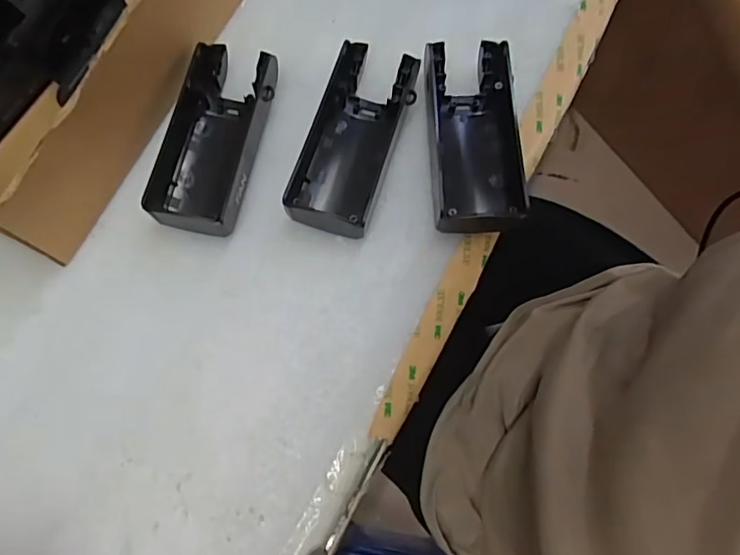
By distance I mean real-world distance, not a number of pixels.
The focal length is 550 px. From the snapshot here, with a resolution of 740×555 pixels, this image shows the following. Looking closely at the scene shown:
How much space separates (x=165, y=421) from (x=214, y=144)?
6.10 inches

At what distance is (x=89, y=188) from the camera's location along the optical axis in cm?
28.9

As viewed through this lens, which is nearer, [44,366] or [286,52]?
[44,366]

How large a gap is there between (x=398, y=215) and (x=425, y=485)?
10.18 inches

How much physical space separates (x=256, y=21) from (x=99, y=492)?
0.282m

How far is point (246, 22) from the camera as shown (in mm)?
335

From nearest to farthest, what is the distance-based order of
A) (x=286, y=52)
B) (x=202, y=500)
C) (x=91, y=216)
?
(x=202, y=500)
(x=91, y=216)
(x=286, y=52)

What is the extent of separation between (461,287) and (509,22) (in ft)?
0.544

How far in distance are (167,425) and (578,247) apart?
408 millimetres

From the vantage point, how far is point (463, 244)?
29.3cm

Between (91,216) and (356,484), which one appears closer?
(356,484)

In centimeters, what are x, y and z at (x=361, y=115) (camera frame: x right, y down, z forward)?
(-0.5, -9.3, 31.2)

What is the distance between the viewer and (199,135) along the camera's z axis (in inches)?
12.20

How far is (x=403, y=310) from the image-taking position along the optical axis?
28.5 cm

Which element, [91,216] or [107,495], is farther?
[91,216]

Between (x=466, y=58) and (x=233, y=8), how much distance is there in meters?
0.150

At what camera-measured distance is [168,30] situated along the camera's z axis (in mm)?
317

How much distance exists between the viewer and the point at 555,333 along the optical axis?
0.476 m

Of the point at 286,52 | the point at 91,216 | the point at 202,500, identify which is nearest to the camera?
the point at 202,500

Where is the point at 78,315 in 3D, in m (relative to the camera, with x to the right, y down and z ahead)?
(-0.154, 0.020, 0.281)

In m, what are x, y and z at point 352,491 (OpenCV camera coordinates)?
(-0.009, 0.104, 0.265)

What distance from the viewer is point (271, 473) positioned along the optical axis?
262mm

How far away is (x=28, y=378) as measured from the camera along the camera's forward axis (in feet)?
0.899
